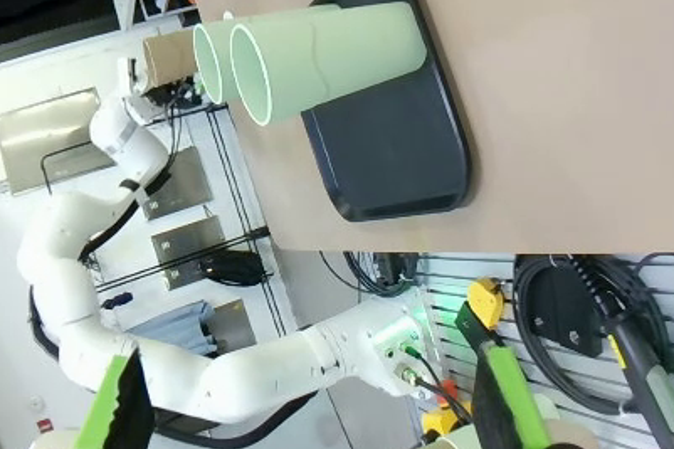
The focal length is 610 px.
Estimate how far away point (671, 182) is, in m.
0.33
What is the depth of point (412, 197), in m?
0.64
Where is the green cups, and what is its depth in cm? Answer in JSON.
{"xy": [330, 58], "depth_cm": 48.6}
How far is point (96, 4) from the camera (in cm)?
420.5
